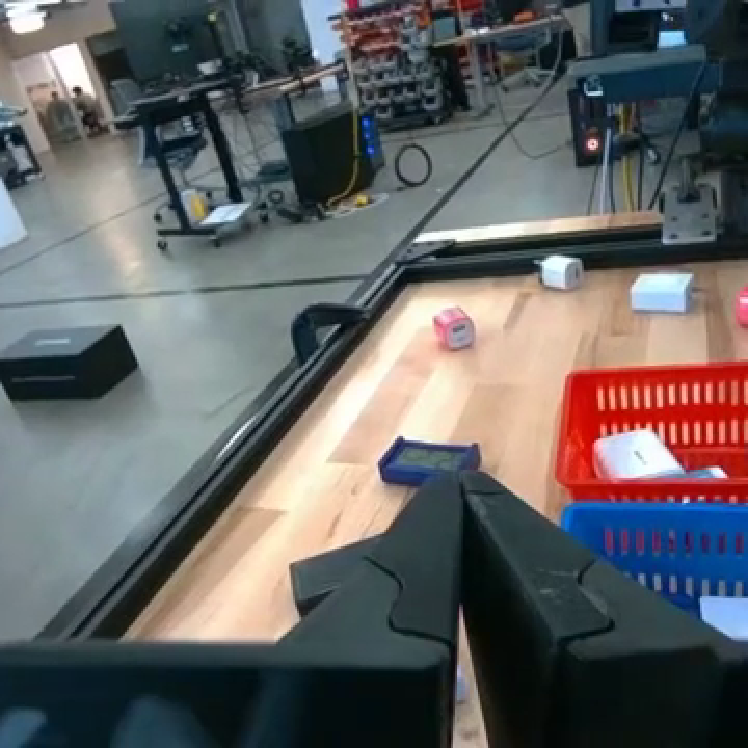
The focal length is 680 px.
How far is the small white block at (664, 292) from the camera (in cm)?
56.3
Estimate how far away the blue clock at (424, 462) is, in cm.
48.0
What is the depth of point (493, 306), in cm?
68.4
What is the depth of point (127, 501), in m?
2.026
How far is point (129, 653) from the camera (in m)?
0.035
